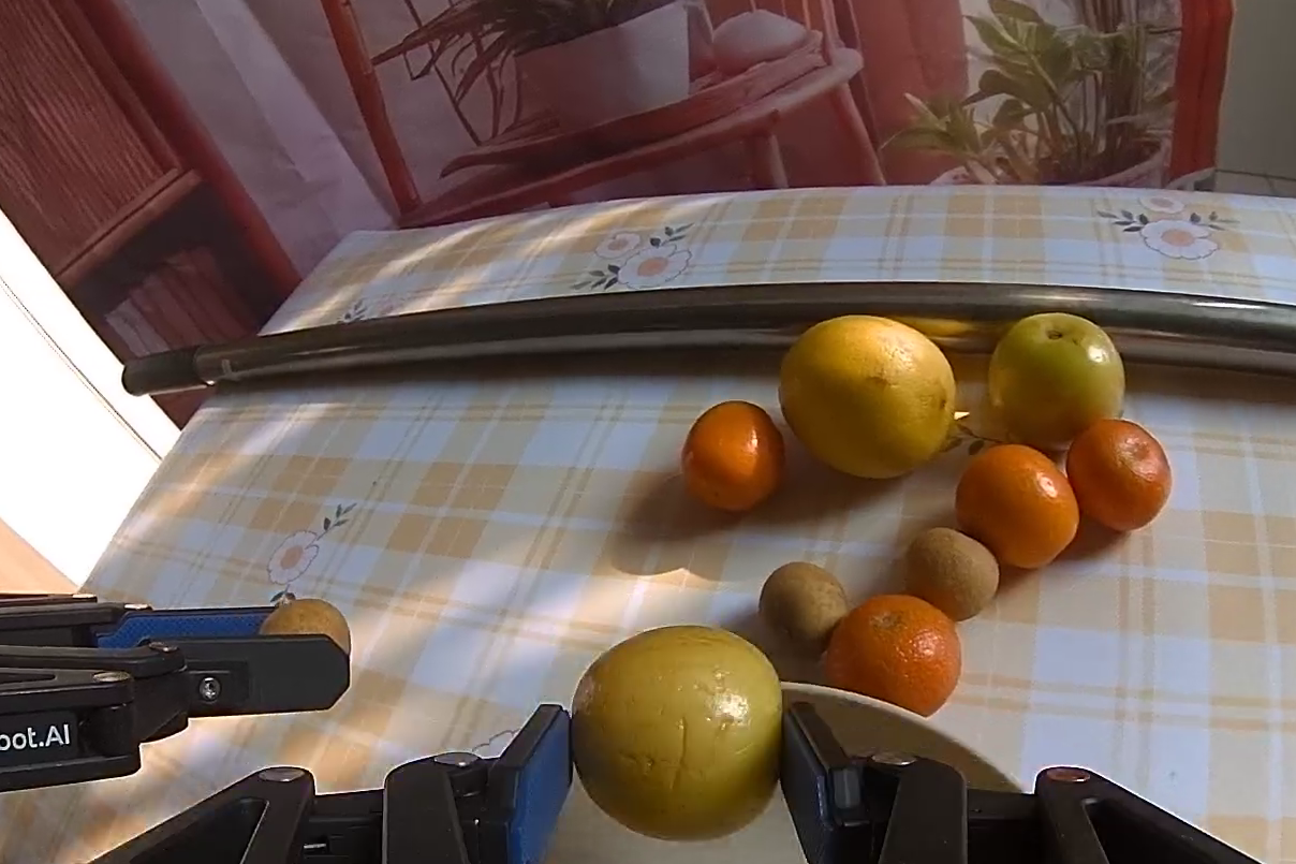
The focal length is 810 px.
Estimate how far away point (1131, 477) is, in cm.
21.4
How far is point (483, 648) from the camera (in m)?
0.28
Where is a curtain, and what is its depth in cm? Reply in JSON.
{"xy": [606, 1], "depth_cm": 52.3}
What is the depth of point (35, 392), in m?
0.92
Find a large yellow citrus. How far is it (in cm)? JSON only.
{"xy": [869, 398], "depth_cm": 24.0}
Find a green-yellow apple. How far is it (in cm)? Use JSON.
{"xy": [1057, 379], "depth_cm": 23.5}
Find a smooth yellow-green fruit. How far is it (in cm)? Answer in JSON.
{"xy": [678, 731], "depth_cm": 12.6}
